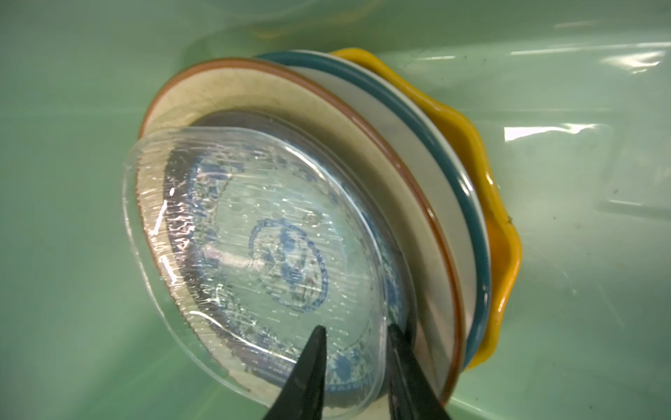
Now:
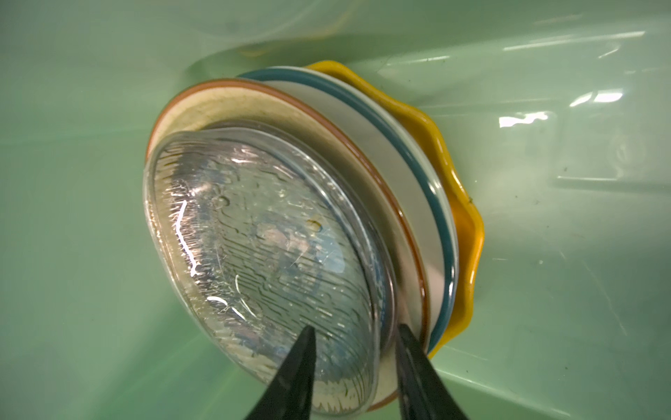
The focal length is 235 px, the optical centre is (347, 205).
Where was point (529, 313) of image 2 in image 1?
[556, 346]
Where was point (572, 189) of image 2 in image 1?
[621, 214]
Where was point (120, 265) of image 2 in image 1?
[95, 266]
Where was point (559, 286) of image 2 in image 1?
[593, 319]
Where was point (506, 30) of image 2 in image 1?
[563, 29]
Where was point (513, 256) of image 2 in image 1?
[544, 283]
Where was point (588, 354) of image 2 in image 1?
[619, 396]
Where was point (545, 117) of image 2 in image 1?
[599, 130]
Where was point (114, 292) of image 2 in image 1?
[86, 297]
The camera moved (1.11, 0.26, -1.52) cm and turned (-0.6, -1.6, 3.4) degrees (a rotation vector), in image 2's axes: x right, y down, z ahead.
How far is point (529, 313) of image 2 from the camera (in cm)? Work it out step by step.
Same point in image 1: (556, 346)
Lens distortion: small, but non-square pixels can throw off triangulation
Depth by eye ≈ 13.3 cm
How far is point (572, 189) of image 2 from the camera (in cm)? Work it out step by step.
Same point in image 1: (621, 214)
Lens distortion: small
Corrected for the turn = (621, 214) rotated by (0.6, 1.6, -3.4) degrees = (637, 195)
Shift in x = 637 - 572 = 65 px
Pixels from centre = 637 - 347 = 290 px
Depth = (focal length · move right - pixels from centre · move ahead) / shift = (235 · 1.11 - 290 · (-1.52)) / 65 = (260.85 - (-440.8)) / 65 = 701.65 / 65 = 10.8 cm
